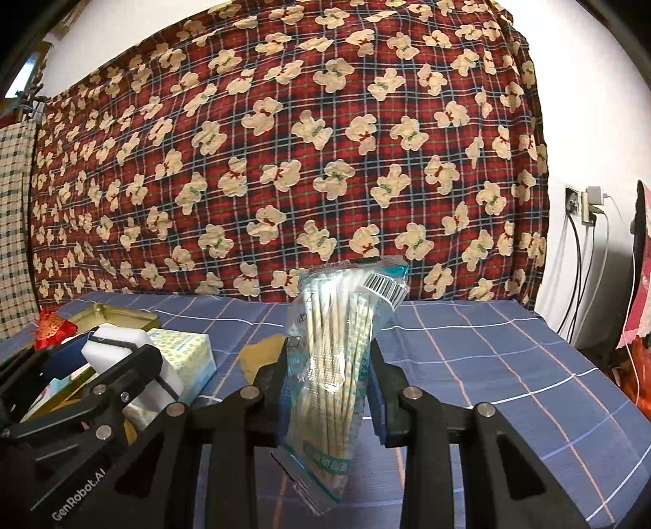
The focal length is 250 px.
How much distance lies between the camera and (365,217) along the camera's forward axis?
1.478ft

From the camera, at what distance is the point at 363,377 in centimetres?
9.3

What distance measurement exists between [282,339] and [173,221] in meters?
0.361

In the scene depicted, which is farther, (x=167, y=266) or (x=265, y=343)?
(x=167, y=266)

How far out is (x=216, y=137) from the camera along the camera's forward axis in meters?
0.381

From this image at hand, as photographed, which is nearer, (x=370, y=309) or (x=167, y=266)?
(x=370, y=309)

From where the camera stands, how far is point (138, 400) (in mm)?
105

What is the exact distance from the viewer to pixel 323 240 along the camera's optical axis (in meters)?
0.466

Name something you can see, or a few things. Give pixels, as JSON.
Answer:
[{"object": "socket", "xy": [585, 203]}]

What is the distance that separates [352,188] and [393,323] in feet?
0.820

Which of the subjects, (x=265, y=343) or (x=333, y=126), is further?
(x=333, y=126)

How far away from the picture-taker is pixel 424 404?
0.070 meters

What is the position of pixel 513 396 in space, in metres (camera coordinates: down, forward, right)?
(0.132, 0.204, 0.210)

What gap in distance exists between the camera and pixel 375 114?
0.380 meters

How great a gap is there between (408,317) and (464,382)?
0.186 metres

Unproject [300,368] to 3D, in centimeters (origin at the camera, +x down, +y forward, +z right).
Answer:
(3.6, 9.8, -1.2)

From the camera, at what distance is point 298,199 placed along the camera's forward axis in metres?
0.432

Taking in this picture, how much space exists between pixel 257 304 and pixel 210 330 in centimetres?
12.2
